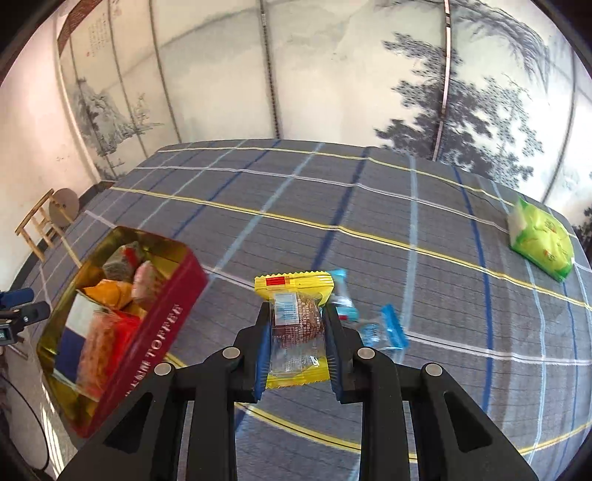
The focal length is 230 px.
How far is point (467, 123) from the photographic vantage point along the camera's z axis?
0.40 metres

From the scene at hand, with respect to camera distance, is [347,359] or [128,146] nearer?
[347,359]

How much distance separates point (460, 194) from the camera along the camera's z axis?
0.32m

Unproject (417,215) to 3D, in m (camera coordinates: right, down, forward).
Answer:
(0.171, -0.050, 0.287)

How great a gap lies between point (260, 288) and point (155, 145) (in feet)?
4.21

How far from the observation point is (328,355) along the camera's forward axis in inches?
3.60

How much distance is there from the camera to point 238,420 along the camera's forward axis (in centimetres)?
14.1

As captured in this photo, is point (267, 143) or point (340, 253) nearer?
point (340, 253)

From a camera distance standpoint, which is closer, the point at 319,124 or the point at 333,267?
the point at 333,267

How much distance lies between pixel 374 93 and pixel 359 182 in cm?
33.5

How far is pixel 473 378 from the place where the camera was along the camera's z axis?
136 millimetres

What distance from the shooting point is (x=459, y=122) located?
0.41m

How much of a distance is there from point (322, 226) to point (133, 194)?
0.46m

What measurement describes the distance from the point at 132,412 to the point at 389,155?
1.704ft

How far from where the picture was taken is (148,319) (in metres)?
0.16

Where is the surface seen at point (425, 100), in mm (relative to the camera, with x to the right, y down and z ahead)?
(323, -379, 410)

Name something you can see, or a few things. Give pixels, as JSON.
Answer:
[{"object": "yellow-edged clear snack packet", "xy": [296, 322]}, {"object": "green packet", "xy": [542, 244]}]

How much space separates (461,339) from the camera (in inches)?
6.52
